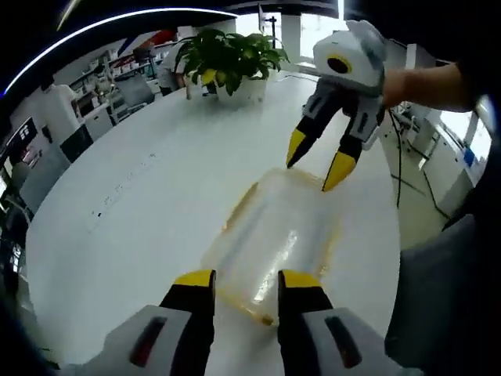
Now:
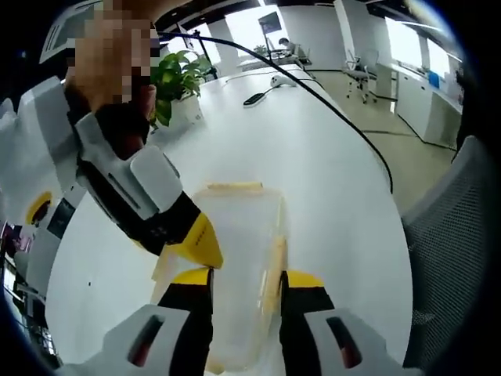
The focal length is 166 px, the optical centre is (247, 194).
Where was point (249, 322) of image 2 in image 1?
[274, 289]
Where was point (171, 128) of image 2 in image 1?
[232, 99]
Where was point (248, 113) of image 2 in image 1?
hidden
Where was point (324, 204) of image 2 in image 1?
[352, 217]
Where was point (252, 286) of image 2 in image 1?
[285, 259]
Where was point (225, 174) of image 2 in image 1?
[279, 161]
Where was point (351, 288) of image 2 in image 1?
[354, 286]
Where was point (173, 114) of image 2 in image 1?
[239, 88]
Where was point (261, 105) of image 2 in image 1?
hidden
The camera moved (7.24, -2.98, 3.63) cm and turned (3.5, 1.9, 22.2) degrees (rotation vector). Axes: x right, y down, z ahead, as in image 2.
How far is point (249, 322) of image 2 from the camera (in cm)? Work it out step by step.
Match in image 1: (274, 289)
Lens distortion: too large to triangulate
Depth by eye: about 14.5 cm
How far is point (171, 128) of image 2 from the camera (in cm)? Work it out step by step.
Match in image 1: (232, 99)
Lens distortion: too large to triangulate
Depth by eye: about 51.4 cm
